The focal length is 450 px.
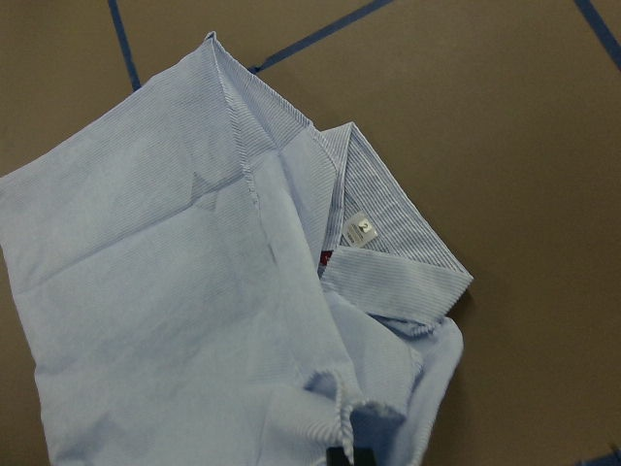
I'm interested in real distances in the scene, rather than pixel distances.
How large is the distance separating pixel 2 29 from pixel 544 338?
0.68 m

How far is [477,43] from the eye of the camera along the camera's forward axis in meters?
0.37

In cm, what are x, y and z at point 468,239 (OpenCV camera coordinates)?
(11.9, 0.6, 34.2)

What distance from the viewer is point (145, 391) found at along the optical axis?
376 millimetres

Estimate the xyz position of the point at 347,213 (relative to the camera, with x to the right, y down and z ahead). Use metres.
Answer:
(0.029, -0.015, 0.364)

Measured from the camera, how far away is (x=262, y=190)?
376mm

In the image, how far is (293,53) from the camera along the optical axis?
42.0 centimetres

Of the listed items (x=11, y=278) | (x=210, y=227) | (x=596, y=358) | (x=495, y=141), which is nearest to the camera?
(x=596, y=358)

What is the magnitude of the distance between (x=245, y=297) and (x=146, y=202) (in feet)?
0.46

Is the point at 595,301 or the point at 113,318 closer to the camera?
the point at 595,301

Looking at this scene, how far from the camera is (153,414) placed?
36.9cm

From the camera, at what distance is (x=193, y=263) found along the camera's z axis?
386 millimetres

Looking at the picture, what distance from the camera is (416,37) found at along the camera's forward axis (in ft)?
1.28

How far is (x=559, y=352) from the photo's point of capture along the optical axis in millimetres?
309

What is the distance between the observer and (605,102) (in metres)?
0.33

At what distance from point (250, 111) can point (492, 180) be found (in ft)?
0.70

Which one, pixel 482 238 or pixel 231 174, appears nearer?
pixel 482 238

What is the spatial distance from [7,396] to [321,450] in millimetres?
365

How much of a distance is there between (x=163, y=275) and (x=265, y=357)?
0.12 metres

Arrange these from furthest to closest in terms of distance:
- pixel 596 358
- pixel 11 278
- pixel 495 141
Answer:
pixel 11 278 → pixel 495 141 → pixel 596 358

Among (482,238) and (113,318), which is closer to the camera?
(482,238)

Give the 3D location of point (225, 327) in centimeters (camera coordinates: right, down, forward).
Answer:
(-7.1, 7.9, 36.8)

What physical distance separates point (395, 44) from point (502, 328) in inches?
9.96
